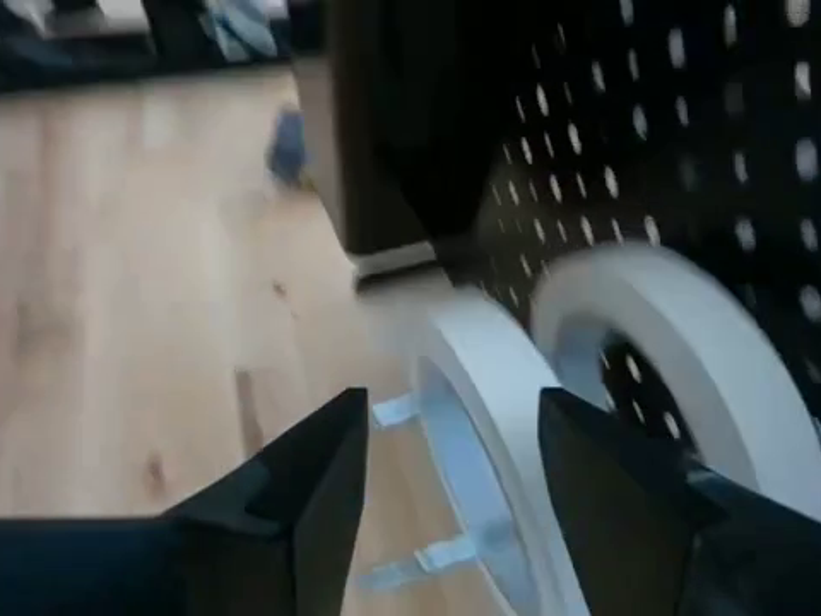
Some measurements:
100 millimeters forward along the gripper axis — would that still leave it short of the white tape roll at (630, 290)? no
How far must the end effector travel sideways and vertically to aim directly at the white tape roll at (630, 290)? The horizontal and vertical correction to target the white tape roll at (630, 290) is 52 millimeters right and 8 millimeters up.
